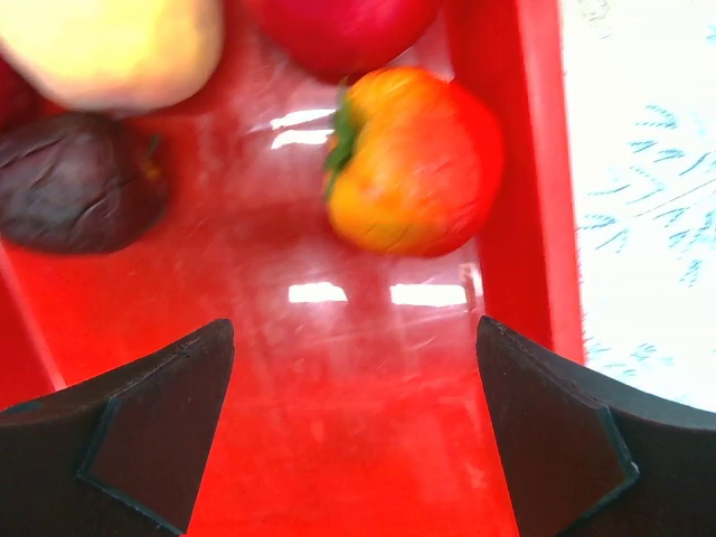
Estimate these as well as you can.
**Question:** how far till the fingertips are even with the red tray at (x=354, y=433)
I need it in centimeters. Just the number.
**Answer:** 1.6

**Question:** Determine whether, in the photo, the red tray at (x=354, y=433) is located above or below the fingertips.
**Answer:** below

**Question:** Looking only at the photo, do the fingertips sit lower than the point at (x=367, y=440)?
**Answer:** no

